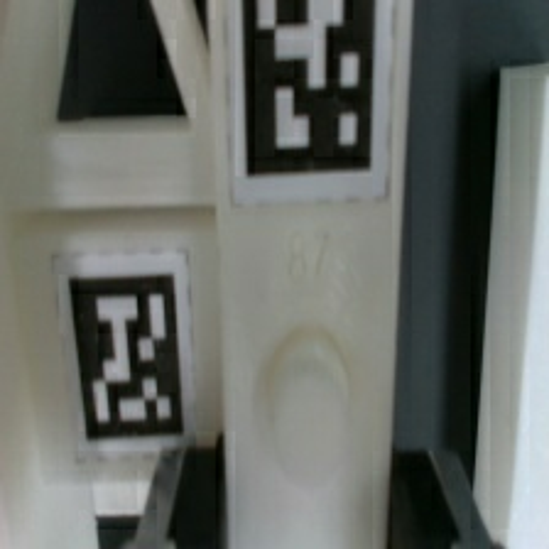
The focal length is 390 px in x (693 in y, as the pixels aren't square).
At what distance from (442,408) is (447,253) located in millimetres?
46

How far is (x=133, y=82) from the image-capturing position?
0.545 feet

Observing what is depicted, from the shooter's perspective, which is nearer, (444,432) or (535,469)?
(535,469)

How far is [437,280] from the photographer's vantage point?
18.5 cm

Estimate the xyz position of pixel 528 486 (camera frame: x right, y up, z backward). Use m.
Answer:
(0.110, -0.053, -0.170)

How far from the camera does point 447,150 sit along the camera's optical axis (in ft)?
0.570

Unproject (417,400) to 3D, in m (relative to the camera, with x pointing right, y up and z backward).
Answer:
(0.070, -0.037, -0.196)

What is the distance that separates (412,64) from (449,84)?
0.056 ft

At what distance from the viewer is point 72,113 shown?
169mm

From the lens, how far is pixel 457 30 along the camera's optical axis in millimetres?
164

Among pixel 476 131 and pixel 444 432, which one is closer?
pixel 476 131

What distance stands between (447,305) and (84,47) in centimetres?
17.6

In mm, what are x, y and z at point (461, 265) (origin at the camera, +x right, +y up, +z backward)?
(87, 1, -184)

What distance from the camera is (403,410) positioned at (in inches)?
7.74

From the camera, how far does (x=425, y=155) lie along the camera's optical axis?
0.174 m

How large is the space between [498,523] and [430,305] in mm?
65

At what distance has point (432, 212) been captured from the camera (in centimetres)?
17.8

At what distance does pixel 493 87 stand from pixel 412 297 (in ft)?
0.204

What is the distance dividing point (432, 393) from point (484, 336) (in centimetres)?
2.9

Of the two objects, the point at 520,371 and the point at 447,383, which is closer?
the point at 520,371

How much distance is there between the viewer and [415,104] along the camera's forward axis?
0.169 metres
